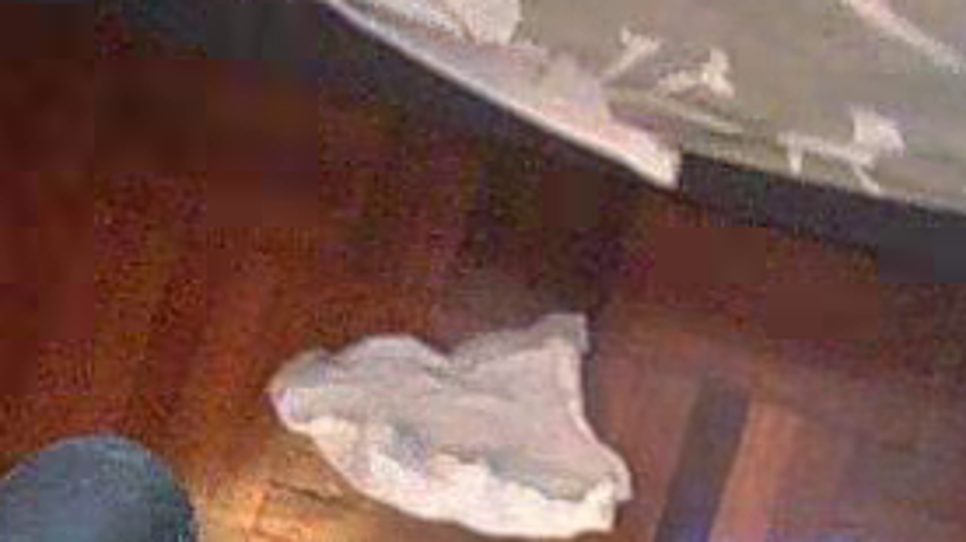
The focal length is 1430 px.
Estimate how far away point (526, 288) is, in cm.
66.7
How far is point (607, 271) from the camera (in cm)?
66.6
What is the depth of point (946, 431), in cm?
65.9
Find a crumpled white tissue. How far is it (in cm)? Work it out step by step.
Location: (460, 424)
Endpoints: (440, 350), (461, 527)
Span in pixels = sqrt((461 - 440)^2 + (527 - 350)^2) = 178 px
True span ≈ 8.2 cm
Depth = focal length * true span / span in pixels = 1430 * 8.2 / 178 = 65.9 cm
